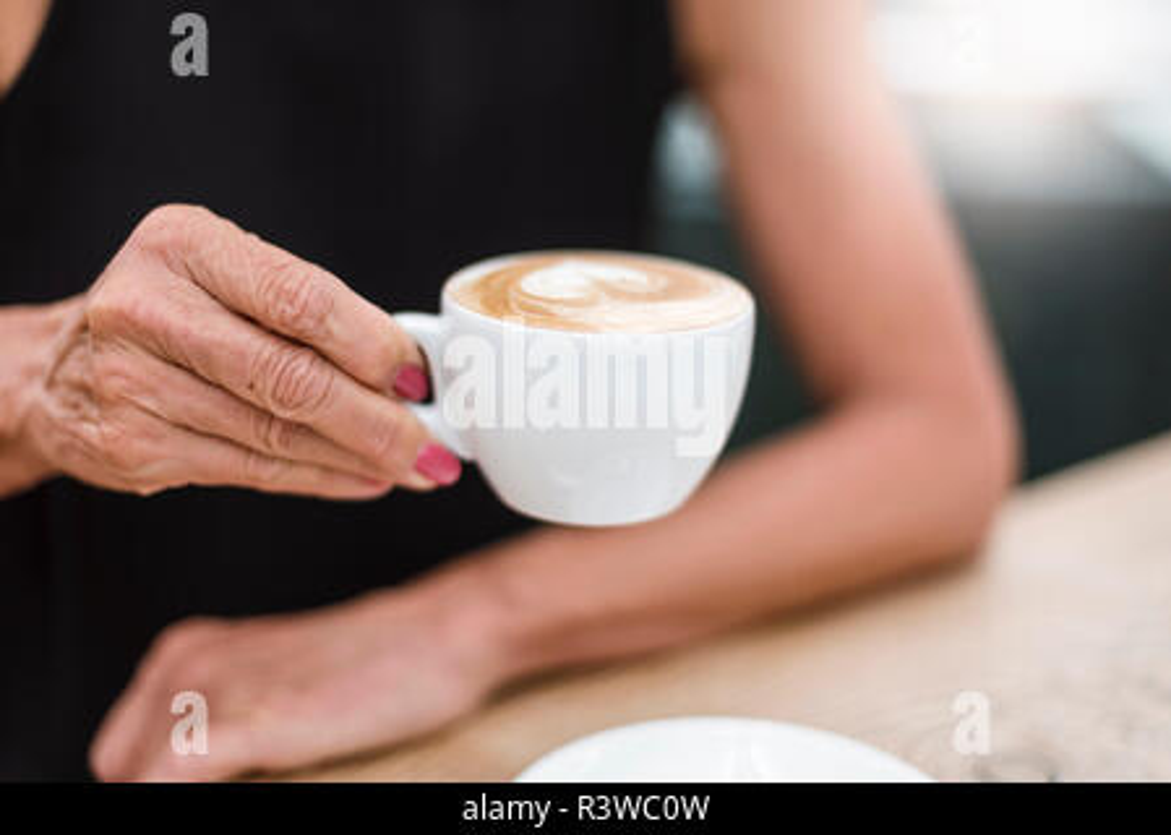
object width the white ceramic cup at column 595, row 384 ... 9 centimetres
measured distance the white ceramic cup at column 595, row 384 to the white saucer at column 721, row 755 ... 14 centimetres
